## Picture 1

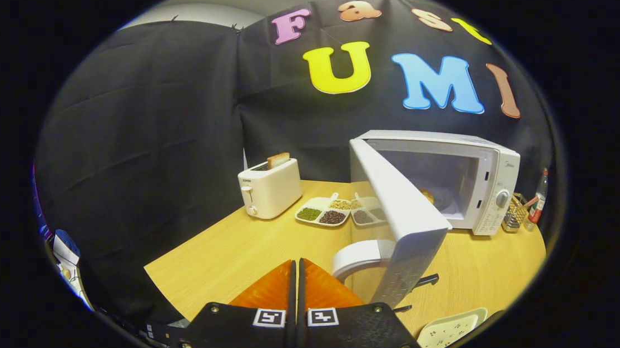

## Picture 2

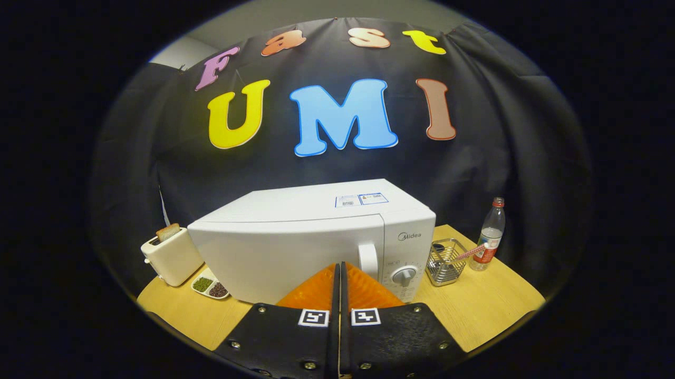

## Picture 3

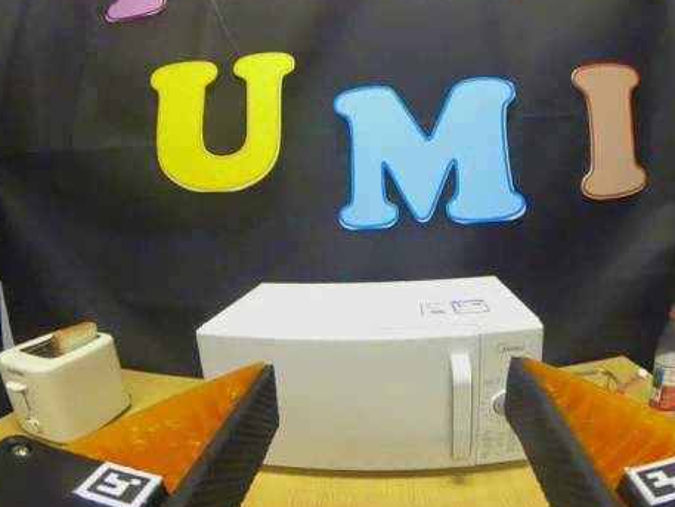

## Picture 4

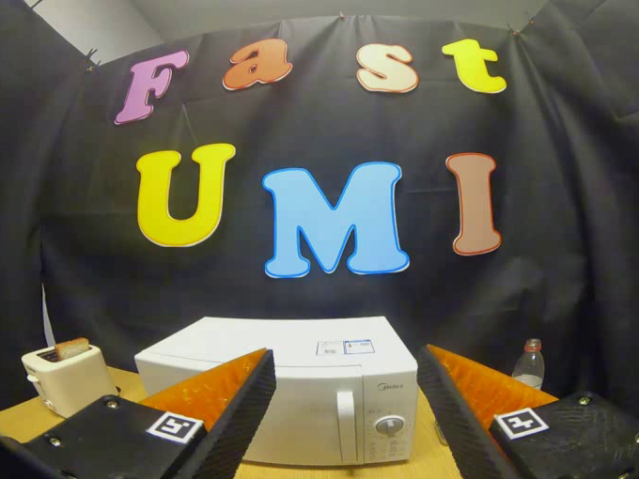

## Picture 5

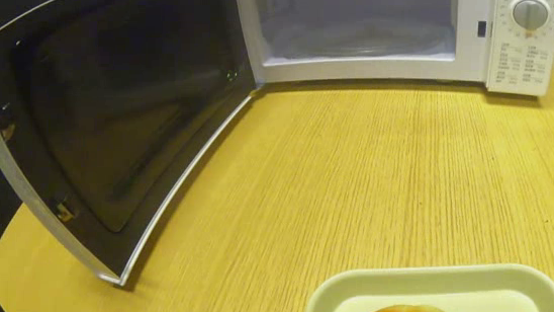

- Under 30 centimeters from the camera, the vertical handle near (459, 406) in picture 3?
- No
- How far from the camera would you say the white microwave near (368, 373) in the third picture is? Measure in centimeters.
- 53.0 centimeters
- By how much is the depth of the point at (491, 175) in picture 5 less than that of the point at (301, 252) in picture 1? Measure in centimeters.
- 13.9 centimeters
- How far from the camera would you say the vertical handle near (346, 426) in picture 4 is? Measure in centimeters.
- 32.1 centimeters
